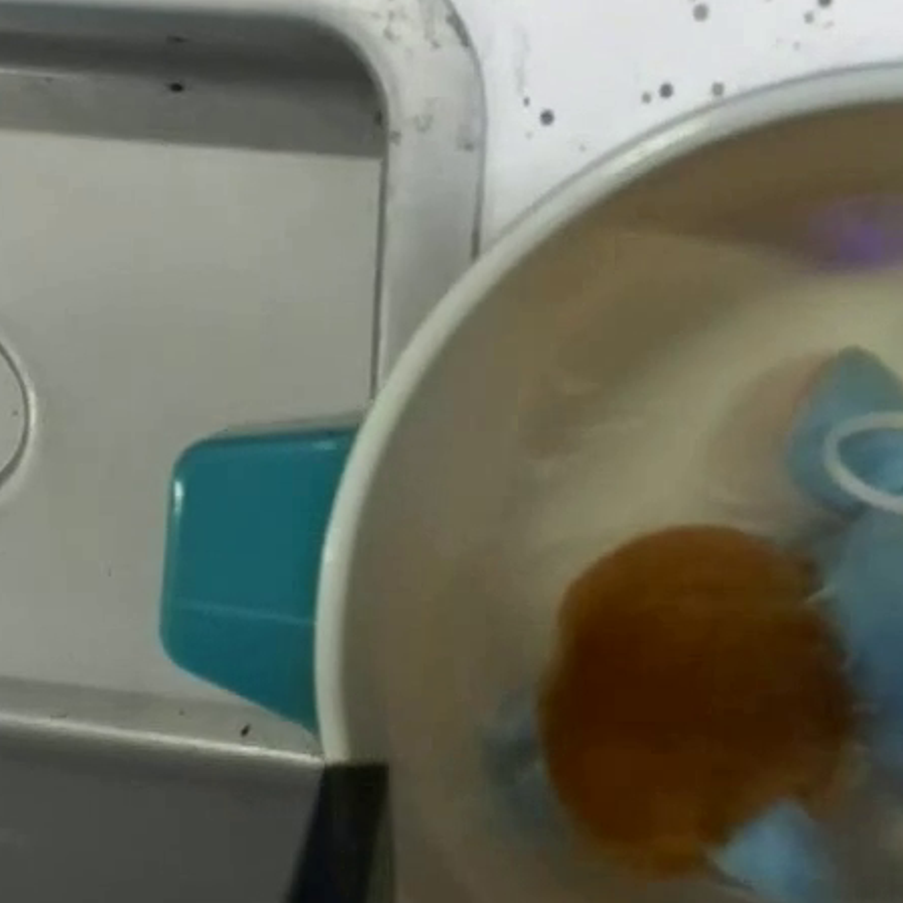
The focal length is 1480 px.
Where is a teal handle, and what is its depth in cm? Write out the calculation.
Position in the image: (259, 476)
Endpoints: (232, 692), (266, 430)
Size in the image = √((266 − 232)² + (692 − 430)²) = 264 px
Real size ≈ 3.1 cm
Depth = focal length × real size / size in the image = 1480 × 3.1 / 264 = 17.4 cm
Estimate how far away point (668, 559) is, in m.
0.19
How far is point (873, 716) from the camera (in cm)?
18.4
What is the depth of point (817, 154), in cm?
15.9
